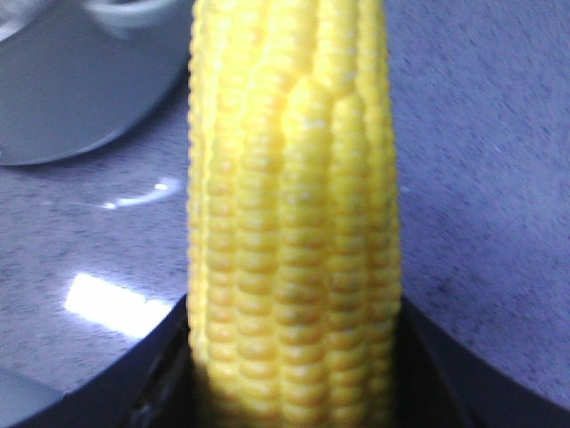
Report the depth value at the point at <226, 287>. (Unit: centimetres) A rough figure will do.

8 centimetres.

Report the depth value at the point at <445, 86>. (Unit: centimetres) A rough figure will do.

32 centimetres.

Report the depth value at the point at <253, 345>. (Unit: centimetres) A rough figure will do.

8 centimetres.

